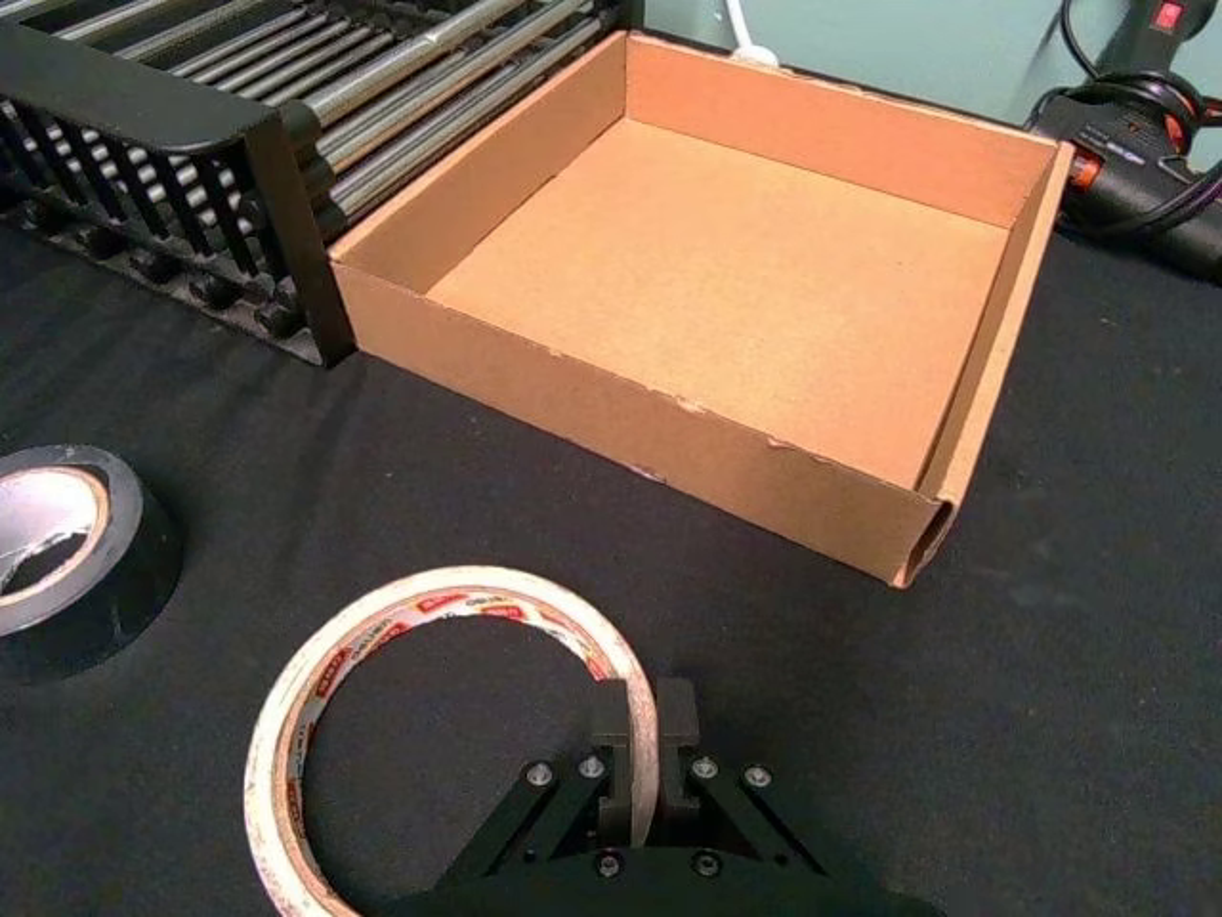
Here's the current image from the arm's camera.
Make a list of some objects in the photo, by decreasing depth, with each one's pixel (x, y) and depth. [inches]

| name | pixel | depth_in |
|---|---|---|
| white cable | [747, 50] | 15.5 |
| black corded power tool | [1133, 127] | 11.4 |
| open cardboard box | [793, 306] | 11.1 |
| black metal roller rack | [205, 153] | 7.3 |
| black tape roll | [88, 556] | 7.2 |

